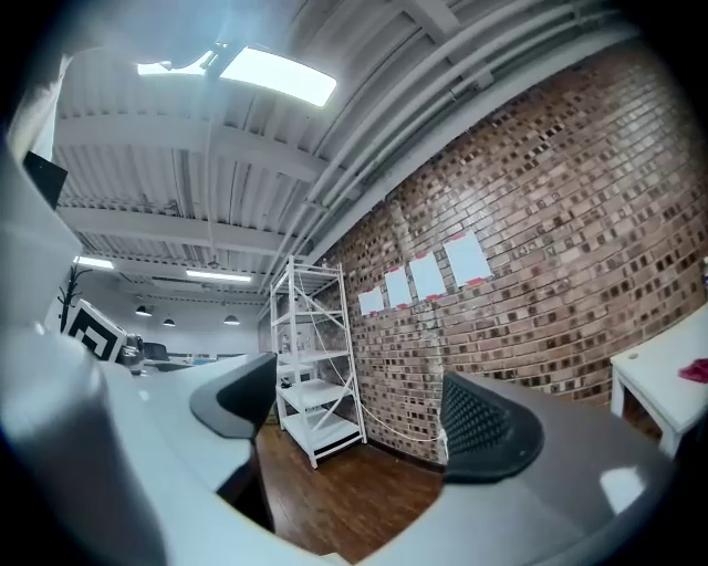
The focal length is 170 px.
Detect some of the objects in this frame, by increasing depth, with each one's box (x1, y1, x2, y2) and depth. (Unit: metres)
white paper sheet: [444, 232, 491, 286], 0.872 m
white paper sheet: [409, 253, 446, 300], 1.073 m
white paper sheet: [385, 266, 413, 308], 1.300 m
white metal shelf: [279, 350, 348, 365], 1.385 m
white paper sheet: [358, 286, 384, 316], 1.500 m
white metal shelf: [277, 379, 352, 412], 1.515 m
white metal shelf: [271, 311, 343, 326], 1.744 m
white metal shelf: [271, 264, 339, 295], 1.899 m
white metal shelf: [277, 364, 313, 377], 2.031 m

